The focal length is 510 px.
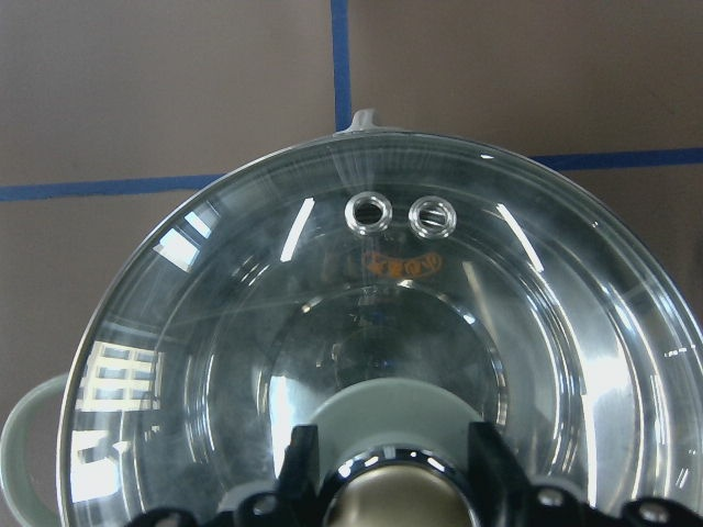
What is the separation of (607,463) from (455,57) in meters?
0.243

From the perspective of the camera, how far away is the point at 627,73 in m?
0.317

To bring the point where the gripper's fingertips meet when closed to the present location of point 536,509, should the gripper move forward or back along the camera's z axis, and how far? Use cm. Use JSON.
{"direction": "back", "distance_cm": 5.1}

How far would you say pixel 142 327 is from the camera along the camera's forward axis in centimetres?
20.0

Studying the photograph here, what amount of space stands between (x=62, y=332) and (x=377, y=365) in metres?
0.215

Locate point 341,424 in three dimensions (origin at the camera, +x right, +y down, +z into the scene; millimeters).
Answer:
(-5, 49, 152)

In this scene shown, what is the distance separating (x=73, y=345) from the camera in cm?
32.3

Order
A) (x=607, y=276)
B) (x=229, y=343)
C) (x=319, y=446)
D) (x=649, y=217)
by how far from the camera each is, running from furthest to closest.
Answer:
1. (x=649, y=217)
2. (x=229, y=343)
3. (x=607, y=276)
4. (x=319, y=446)

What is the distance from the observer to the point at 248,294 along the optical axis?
0.750 feet

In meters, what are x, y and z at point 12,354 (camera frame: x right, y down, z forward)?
(-0.222, 0.060, 0.324)

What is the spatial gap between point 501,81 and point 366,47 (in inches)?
3.46

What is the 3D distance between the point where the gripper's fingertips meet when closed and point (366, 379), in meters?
0.080

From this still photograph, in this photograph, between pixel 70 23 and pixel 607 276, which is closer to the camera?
pixel 607 276

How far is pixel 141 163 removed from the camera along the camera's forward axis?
32.5 cm

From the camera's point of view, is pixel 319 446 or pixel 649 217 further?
pixel 649 217

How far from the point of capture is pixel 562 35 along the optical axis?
0.319 metres

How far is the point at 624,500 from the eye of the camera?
20.1 cm

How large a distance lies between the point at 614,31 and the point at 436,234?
0.679 feet

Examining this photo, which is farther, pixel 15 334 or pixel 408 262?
pixel 15 334

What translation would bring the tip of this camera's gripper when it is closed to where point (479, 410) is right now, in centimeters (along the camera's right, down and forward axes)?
(4.6, 1.0, 7.8)

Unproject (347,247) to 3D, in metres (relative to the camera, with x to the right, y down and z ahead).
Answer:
(-0.005, -0.006, 0.230)

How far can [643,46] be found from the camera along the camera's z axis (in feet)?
1.040

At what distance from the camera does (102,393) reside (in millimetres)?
191

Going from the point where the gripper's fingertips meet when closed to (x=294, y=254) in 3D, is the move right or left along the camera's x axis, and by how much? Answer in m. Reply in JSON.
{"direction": "left", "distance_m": 0.039}

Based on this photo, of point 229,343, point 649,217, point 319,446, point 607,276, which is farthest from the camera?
point 649,217

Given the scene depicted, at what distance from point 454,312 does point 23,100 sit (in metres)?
0.305
